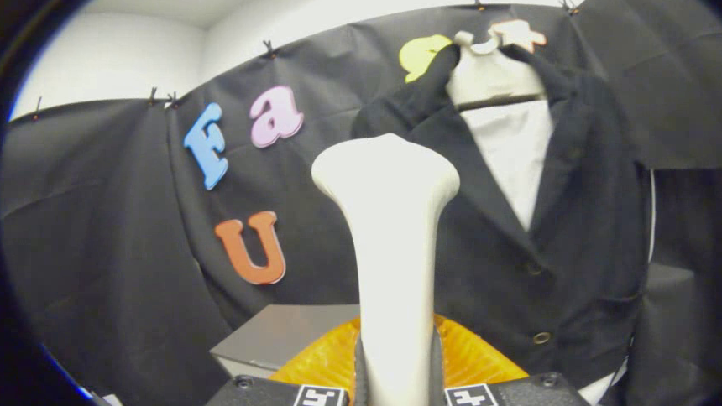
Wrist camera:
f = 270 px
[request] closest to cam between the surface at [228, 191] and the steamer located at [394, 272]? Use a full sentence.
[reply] Weighing the surface at [228, 191] against the steamer located at [394, 272] for camera distance, the nearer is the steamer located at [394, 272].
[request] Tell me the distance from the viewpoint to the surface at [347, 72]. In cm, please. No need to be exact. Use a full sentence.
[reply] The surface at [347, 72] has a depth from the camera of 75 cm.
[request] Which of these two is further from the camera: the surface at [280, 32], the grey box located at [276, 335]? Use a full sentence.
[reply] Of the surface at [280, 32] and the grey box located at [276, 335], the one farther from the camera is the surface at [280, 32].
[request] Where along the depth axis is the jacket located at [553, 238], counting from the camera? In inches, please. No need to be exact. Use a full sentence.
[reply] The jacket located at [553, 238] is at a depth of 10 in.
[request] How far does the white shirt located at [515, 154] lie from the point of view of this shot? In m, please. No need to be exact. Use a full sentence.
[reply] Seen from the camera, the white shirt located at [515, 154] lies at a depth of 0.28 m.
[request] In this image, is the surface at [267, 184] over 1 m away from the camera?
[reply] no
